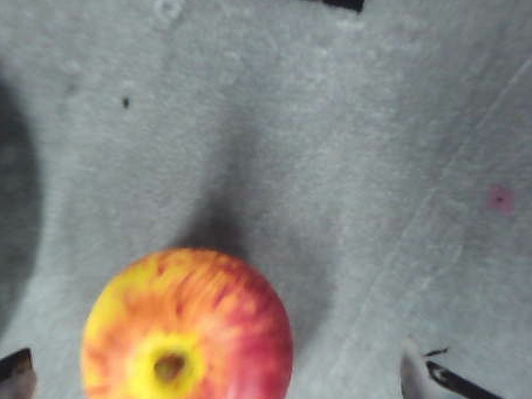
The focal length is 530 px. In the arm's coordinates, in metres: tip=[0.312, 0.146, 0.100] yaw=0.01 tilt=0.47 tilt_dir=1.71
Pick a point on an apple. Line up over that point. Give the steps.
Apple: at (186, 356)
Where the gripper would land: (227, 357)
Offset right in the image ≈ -0.012 m
Offset up in the image ≈ 0.000 m
Image right, in the arm's axes = (cos(yaw), sin(yaw)) = (cos(0.01), sin(0.01)) = (1.000, 0.010)
Image up, in the arm's axes = (-sin(yaw), cos(yaw)) = (-0.010, 1.000)
Move = offset right · image right + offset up · image up = -0.012 · (1.000, 0.010) + 0.000 · (-0.010, 1.000) = (-0.012, 0.000) m
New position = tip + move = (0.312, 0.146) + (-0.012, 0.000) = (0.300, 0.146) m
Length of the move = √((-0.012)² + 0.000²) = 0.012 m
Lined up before moving (within 0.02 m)? 0.012 < 0.02, so yes
